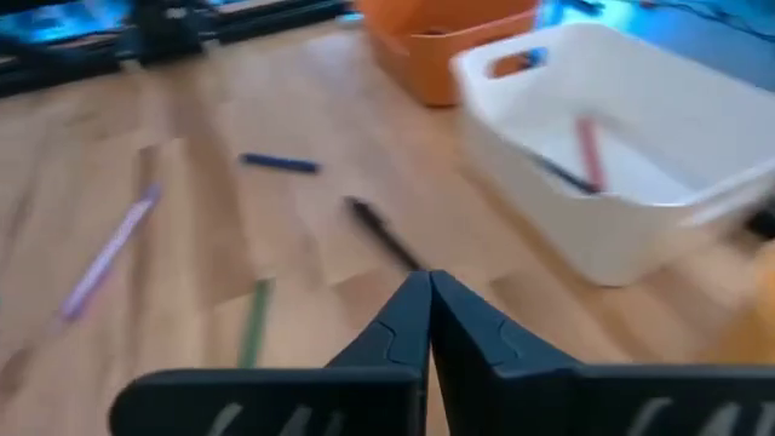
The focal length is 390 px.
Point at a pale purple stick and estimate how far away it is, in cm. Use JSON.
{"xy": [74, 304], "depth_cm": 26.4}
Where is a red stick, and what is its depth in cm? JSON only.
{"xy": [585, 127], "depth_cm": 35.1}
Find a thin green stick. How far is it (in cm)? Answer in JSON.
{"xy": [254, 326], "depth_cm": 24.5}
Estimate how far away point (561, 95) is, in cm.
35.8
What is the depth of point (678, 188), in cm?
29.2
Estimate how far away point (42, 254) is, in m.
0.301
